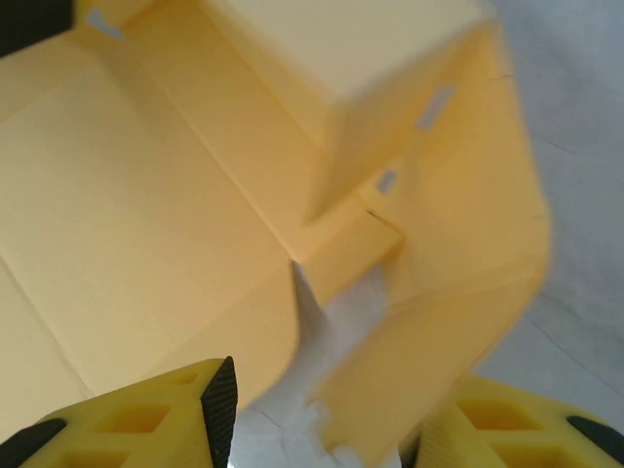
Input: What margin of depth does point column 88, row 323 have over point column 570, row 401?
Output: 2.7 centimetres
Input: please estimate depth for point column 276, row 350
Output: 16.1 centimetres
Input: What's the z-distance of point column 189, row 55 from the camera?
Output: 17.9 centimetres
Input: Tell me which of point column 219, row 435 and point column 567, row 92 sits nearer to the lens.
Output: Point column 219, row 435
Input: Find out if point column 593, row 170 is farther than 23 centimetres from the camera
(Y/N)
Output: N
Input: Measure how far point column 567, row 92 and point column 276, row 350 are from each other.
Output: 16.3 centimetres
